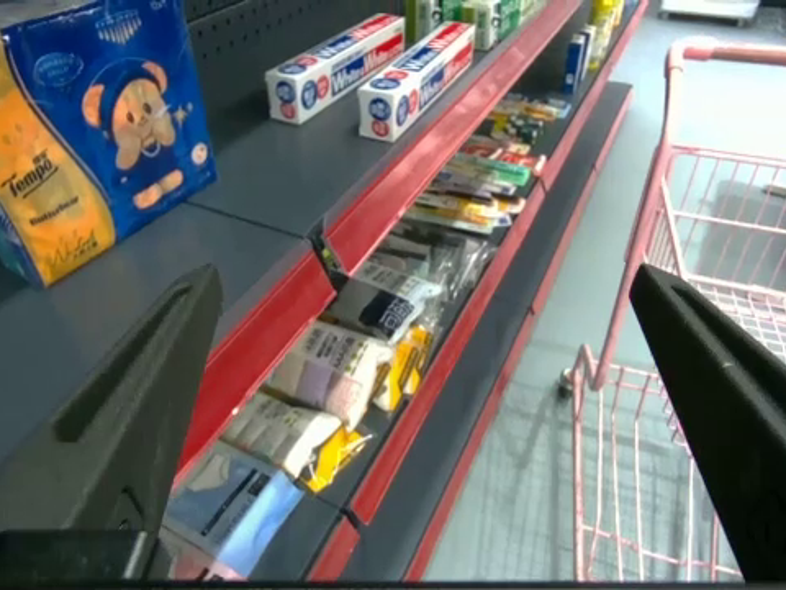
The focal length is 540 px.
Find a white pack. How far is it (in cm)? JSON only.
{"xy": [402, 90], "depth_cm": 45.9}
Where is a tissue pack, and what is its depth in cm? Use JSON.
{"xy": [46, 89], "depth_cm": 30.2}
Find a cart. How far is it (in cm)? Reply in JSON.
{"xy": [776, 254], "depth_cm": 169.9}
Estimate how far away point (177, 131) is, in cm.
38.8
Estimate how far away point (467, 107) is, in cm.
55.9
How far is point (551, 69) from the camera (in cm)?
155.9
